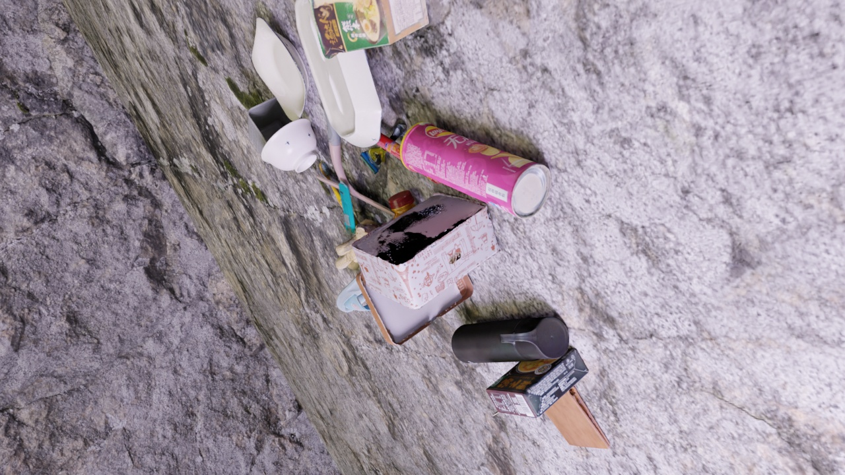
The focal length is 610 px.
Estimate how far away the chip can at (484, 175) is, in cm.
78.3
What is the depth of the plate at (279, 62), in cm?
111.7
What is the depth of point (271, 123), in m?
1.198
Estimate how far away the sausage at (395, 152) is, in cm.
92.5
